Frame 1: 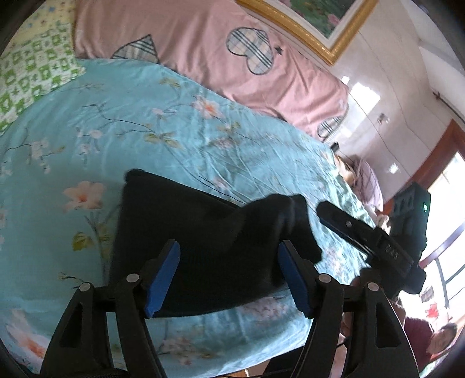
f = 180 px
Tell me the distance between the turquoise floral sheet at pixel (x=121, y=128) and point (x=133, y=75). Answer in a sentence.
Between the turquoise floral sheet at pixel (x=121, y=128) and point (x=133, y=75), the distance is 24.7 centimeters.
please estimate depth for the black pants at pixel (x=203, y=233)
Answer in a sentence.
From the lens, the black pants at pixel (x=203, y=233) is about 16.2 centimeters away.
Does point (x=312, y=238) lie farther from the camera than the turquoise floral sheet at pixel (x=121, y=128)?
no
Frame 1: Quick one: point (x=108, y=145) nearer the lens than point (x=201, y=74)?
yes
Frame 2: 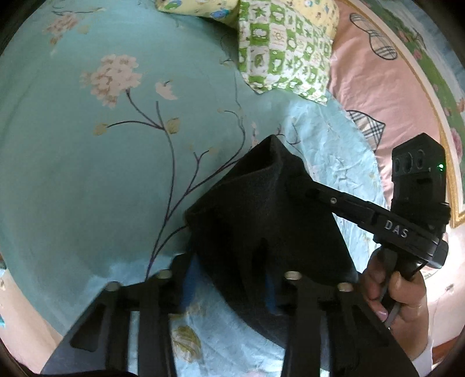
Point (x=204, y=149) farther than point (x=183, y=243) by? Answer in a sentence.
Relative to the camera, point (x=204, y=149) is deeper than point (x=183, y=243) by 3.7 centimeters.
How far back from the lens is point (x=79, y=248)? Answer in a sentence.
Point (x=79, y=248) has a depth from the camera of 6.6 centimeters.
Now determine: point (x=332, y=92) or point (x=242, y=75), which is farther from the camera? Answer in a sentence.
Given point (x=332, y=92) and point (x=242, y=75), the farther one from the lens is point (x=332, y=92).
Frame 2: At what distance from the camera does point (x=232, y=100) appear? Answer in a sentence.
The distance from the camera to point (x=232, y=100) is 19.6 centimeters.
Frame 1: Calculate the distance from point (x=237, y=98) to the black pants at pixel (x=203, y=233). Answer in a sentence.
The straight-line distance between point (x=237, y=98) and the black pants at pixel (x=203, y=233) is 58.9 centimeters.
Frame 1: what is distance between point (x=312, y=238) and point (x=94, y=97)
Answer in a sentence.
Going straight from point (x=312, y=238) to point (x=94, y=97) covers 51.6 centimeters.
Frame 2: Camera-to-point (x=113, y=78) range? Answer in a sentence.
Point (x=113, y=78) has a depth from the camera of 10.6 centimeters.
